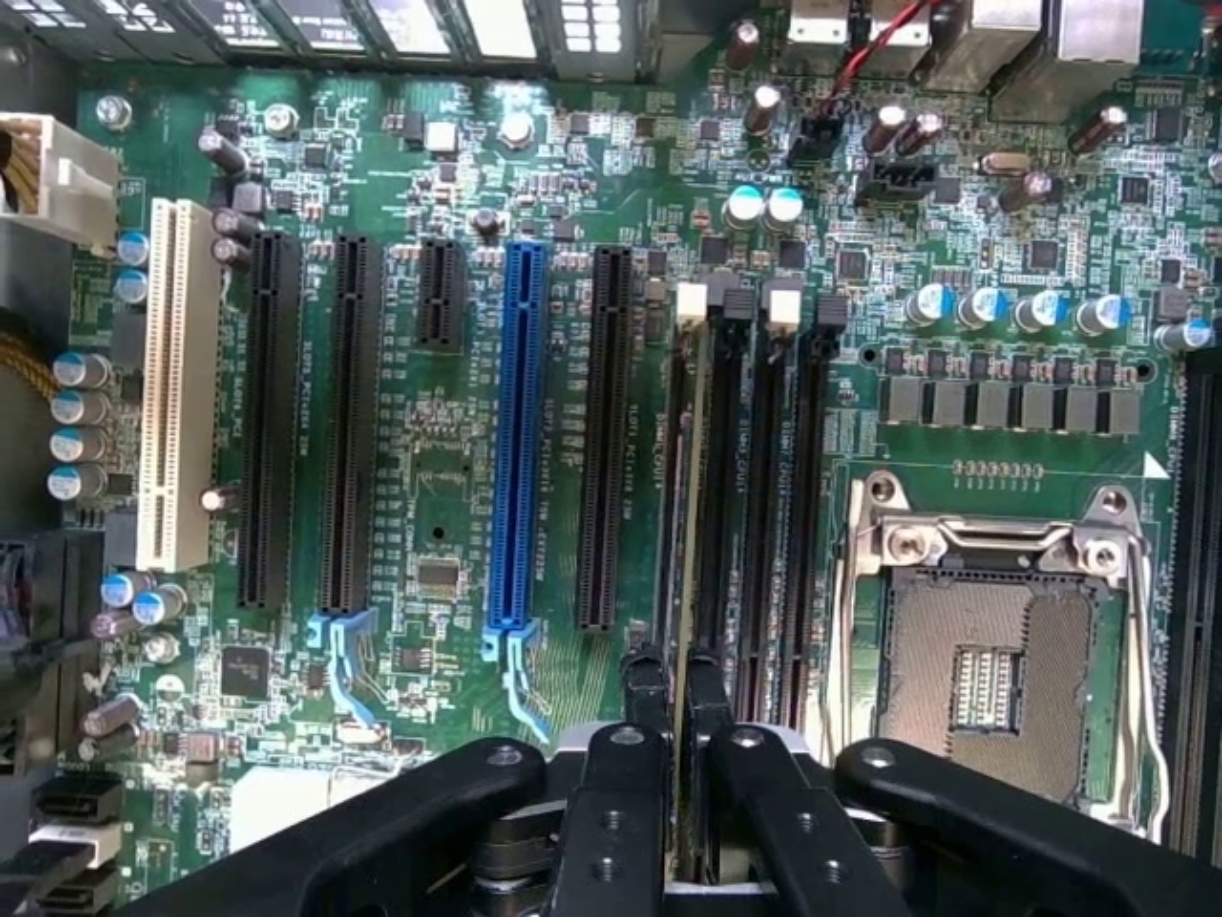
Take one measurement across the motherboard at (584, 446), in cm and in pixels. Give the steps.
Real span ≈ 27.1 cm
Endpoints: (59, 478), (1182, 411)
Span in the image = √((1182 − 59)² + (478 − 411)²) = 1125 px
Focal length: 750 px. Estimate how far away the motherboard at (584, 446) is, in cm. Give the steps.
Depth = focal length × real span ÷ span in the image = 750 × 27.1 ÷ 1125 = 18.1 cm
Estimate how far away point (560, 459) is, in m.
0.18
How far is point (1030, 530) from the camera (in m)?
0.18
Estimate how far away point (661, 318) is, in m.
0.18
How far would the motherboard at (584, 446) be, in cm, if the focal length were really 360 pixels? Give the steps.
Depth = focal length × real span ÷ span in the image = 360 × 27.1 ÷ 1125 = 8.7 cm
